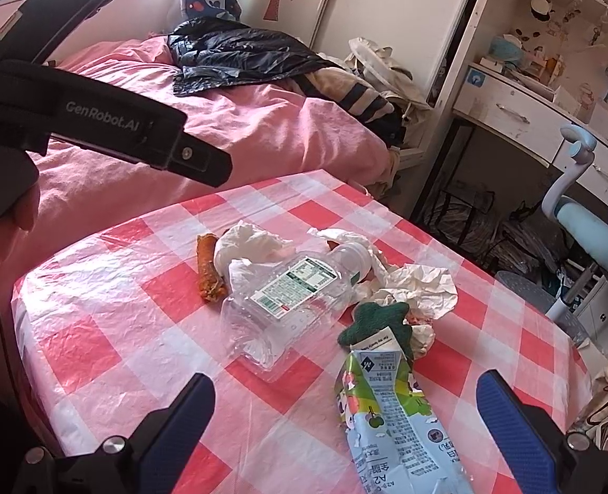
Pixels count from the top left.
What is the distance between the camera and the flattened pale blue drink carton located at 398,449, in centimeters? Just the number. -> 16.3
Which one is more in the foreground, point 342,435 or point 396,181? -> point 342,435
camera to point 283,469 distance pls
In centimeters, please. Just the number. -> 17.2
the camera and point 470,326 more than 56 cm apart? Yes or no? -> no
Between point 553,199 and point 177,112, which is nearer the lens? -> point 177,112
